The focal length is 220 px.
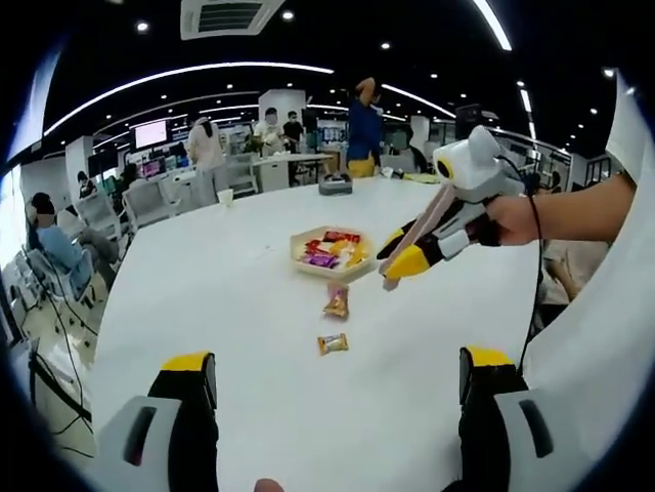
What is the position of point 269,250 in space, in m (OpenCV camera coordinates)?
(-0.163, -0.004, 0.536)

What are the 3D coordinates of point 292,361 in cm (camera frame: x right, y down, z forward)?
(-5.7, 15.1, 27.0)

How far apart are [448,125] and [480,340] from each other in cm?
625.0

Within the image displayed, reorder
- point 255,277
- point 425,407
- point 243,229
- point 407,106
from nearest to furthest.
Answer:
point 425,407 → point 255,277 → point 243,229 → point 407,106

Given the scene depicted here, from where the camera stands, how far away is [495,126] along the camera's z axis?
4.101m

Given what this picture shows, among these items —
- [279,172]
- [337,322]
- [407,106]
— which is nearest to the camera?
[337,322]

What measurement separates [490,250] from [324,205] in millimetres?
636

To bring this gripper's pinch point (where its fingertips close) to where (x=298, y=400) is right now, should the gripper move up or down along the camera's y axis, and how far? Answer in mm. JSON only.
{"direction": "down", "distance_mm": 130}

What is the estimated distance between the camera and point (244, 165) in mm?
2524

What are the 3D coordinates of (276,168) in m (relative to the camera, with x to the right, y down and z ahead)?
(-0.754, -1.106, 2.667)

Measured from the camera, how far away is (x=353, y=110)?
145.3 cm

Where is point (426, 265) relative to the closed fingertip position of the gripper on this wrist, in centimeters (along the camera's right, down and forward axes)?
(10.0, -3.6, 9.0)

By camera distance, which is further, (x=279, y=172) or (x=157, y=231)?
(x=279, y=172)

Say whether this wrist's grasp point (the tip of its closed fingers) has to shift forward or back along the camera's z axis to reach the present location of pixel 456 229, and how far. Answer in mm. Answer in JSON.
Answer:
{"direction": "forward", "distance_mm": 72}

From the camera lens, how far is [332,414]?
7.97 inches

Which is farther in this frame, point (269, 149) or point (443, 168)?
point (269, 149)

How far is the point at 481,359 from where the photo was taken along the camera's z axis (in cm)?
7.9

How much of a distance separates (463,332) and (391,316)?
132 mm

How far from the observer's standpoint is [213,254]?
515mm

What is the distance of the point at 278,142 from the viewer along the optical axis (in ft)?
11.606

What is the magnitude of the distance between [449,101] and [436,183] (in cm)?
508.4

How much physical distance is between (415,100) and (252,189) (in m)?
5.058

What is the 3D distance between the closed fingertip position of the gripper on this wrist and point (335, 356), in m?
0.182

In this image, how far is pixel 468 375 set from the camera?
0.074m

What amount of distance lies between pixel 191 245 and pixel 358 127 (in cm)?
145.5

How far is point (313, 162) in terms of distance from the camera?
3.786 m

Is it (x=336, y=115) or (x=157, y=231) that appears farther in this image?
(x=336, y=115)
